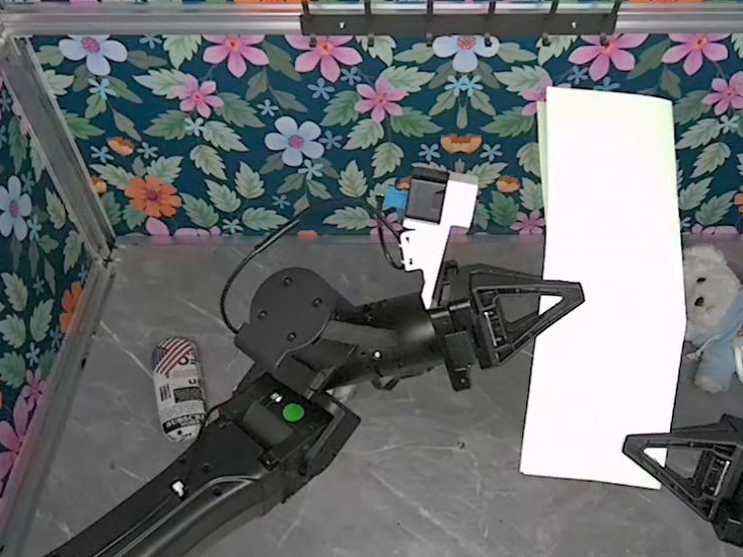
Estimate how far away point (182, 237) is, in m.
1.272
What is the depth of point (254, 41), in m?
0.994
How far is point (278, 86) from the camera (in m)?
1.047
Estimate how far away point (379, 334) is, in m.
0.479
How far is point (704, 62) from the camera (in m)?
1.018
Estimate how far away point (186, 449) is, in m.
0.508
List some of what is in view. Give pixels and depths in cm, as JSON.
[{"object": "black hook rail", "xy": [369, 23], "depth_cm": 94.1}]
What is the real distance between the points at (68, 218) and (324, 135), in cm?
43.6
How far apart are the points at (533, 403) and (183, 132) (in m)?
0.782
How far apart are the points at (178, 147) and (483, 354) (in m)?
0.768
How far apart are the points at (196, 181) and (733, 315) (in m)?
0.825
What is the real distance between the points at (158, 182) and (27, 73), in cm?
24.5
